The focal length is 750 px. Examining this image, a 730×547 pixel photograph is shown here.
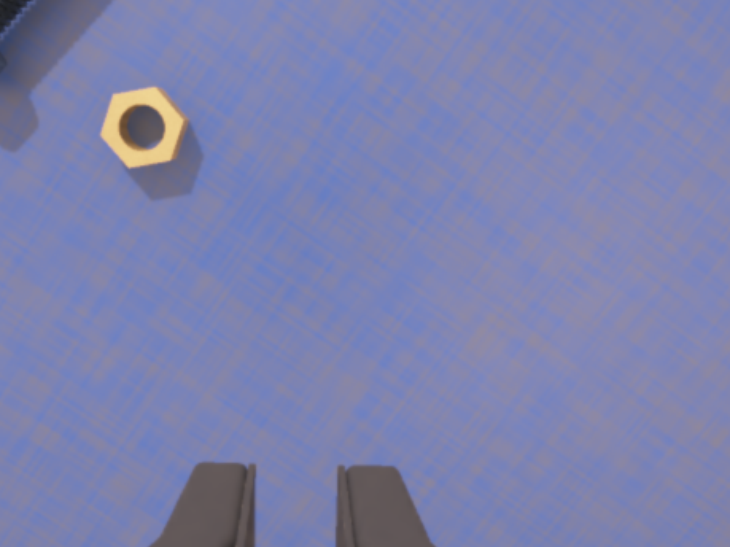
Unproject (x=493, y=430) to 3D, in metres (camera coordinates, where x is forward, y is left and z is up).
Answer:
(0.227, -0.037, -0.046)

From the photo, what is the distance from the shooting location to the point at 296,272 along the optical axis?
213mm

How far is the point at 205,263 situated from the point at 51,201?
46 millimetres

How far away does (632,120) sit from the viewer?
0.211 meters

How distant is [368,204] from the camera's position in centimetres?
21.0

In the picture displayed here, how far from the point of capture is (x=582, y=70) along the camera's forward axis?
0.207 metres

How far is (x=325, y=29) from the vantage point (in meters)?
0.199

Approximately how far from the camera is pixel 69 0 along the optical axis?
0.192 metres

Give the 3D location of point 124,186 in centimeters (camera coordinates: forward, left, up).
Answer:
(20.3, 6.7, 2.4)

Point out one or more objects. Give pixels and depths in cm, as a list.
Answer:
- nut [121, 134]: 19.3 cm

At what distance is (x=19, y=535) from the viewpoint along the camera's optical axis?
0.733ft

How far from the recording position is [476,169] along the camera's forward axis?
0.690 ft
